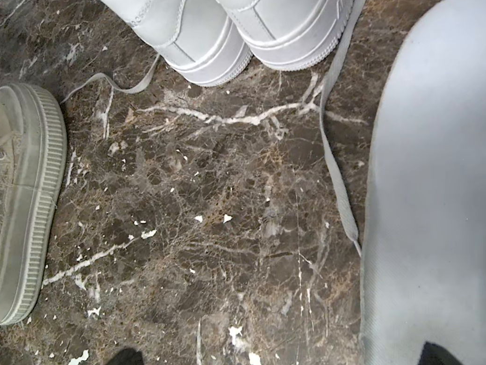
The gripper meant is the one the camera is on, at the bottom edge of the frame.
<question>With depth held fixed, what translation aligns the gripper with the loose white insole near (453, 165)?</question>
<answer>Right: 3.8 inches / up: 0.7 inches.</answer>
<question>Determine if the end effector, advanced 6 inches along its pointing direction, would still be short of the loose white insole near (453, 165). Yes or no?</question>
<answer>No.</answer>
